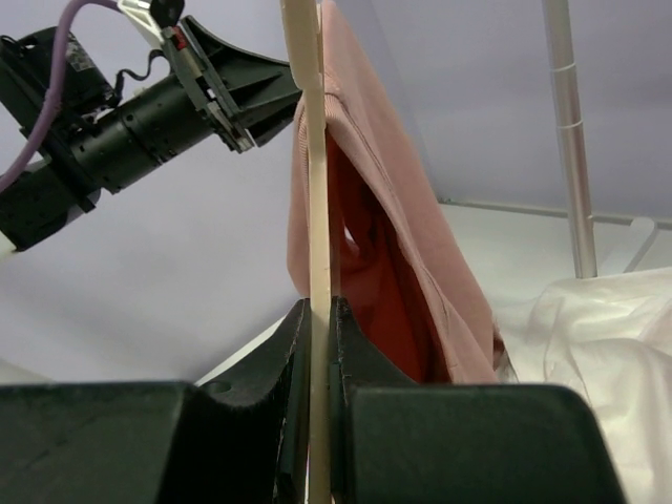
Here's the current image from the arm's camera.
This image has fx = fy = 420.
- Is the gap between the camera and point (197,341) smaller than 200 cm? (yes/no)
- Yes
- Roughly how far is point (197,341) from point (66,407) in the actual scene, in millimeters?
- 819 mm
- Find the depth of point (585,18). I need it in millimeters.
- 569 mm
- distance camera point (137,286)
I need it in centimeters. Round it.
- 72 cm
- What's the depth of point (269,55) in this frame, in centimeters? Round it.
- 77 cm
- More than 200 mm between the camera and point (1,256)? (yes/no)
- Yes
